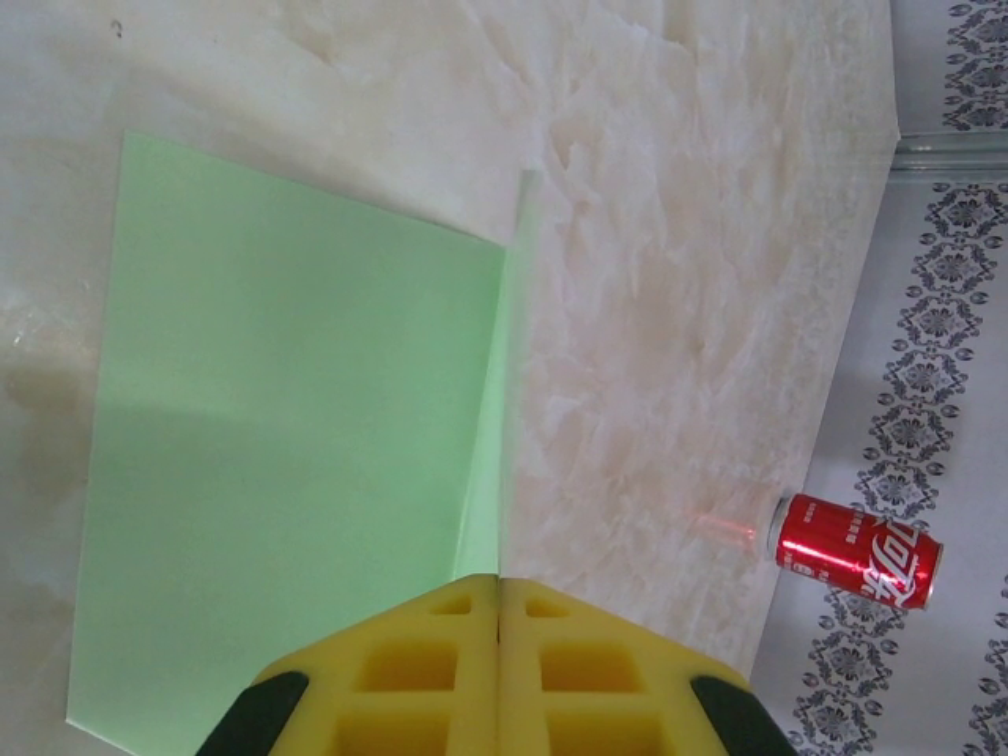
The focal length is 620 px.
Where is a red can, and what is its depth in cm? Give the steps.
Pixel: (884, 559)
Edges: (843, 587), (864, 513)
Size in the image = sqrt((864 - 843)^2 + (587 - 513)^2) = 77 px
True size ≈ 6.1 cm
Distance from the camera = focal length * true size / size in the image = 620 * 6.1 / 77 = 49.1 cm
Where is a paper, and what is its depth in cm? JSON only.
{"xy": [295, 381], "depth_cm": 12.7}
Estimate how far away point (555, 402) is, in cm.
20.8
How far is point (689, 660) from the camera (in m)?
0.07
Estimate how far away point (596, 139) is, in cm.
19.5
